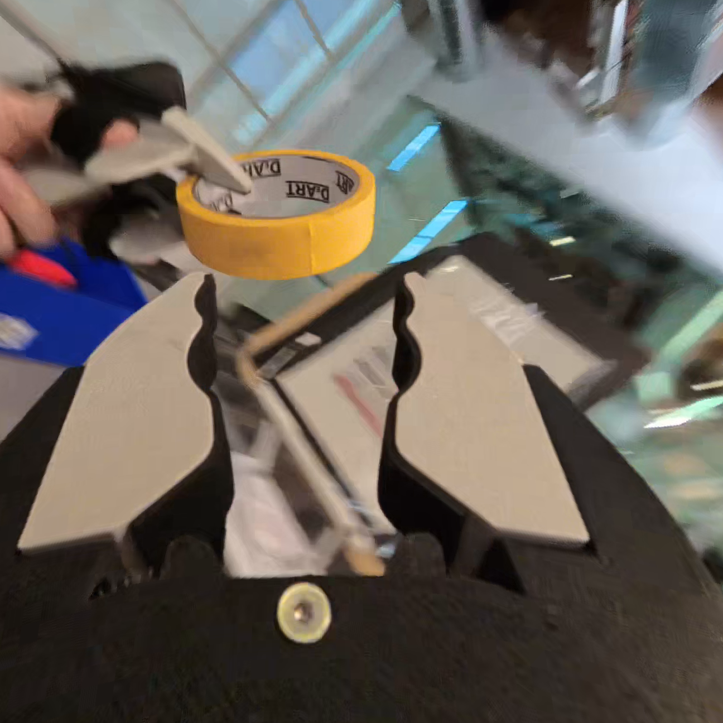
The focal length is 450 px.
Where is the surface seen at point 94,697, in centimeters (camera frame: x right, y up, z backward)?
(-2.6, -3.3, -4.6)

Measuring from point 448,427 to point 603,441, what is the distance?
0.083 ft

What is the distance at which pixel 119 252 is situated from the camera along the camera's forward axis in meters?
0.21

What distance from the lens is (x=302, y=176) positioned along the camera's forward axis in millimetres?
233

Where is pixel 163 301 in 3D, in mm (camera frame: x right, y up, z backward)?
(-50, 15, -106)

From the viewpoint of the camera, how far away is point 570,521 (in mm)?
71

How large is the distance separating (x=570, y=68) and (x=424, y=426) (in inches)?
148.47

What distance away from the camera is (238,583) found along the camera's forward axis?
0.06 metres

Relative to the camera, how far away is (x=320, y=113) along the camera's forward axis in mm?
3424

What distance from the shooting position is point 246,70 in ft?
9.32

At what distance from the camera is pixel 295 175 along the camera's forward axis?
9.16 inches

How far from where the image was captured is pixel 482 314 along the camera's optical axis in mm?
551

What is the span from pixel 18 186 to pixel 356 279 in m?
0.45

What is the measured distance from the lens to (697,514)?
4635 millimetres

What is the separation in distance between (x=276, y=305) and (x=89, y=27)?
3.01 meters

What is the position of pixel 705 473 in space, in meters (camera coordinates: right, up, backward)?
(3.141, -0.974, -4.745)

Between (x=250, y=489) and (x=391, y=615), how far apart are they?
60.1 cm
